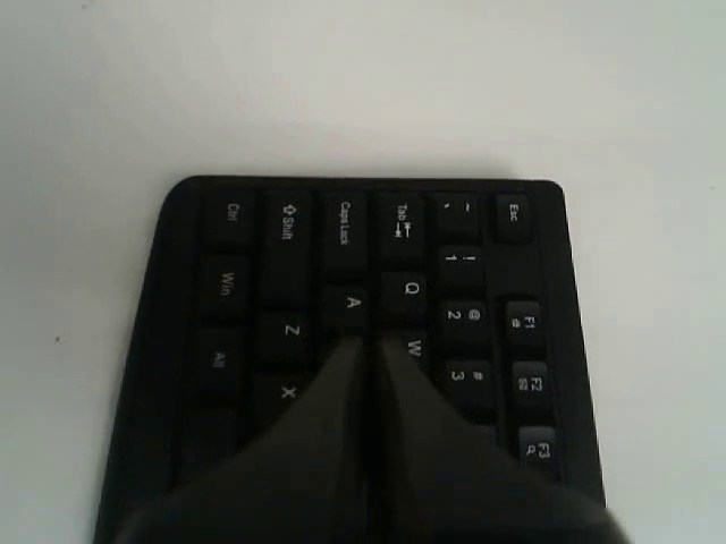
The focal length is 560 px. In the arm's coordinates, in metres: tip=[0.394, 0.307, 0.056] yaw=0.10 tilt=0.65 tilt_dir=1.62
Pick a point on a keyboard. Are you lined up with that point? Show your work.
Keyboard: pixel (268, 269)
Where the gripper would land, going straight down: (355, 410)
Error right in the picture: about -0.029 m
Error up in the picture: about 0.042 m
Picture right, in the arm's axes = (cos(yaw), sin(yaw)) = (cos(0.10), sin(0.10)) = (0.995, 0.100)
Picture up, in the arm's axes = (-sin(yaw), cos(yaw)) = (-0.100, 0.995)
Move = error right * picture right + error up * picture up = -0.029 * (0.995, 0.100) + 0.042 * (-0.100, 0.995) = (-0.033, 0.039) m
New position = tip + move = (0.394, 0.307) + (-0.033, 0.039) = (0.361, 0.346) m
Length of the move = sqrt((-0.033)^2 + 0.039^2) = 0.051 m
Lined up (within 0.02 m)? 0.051 >= 0.02, so no
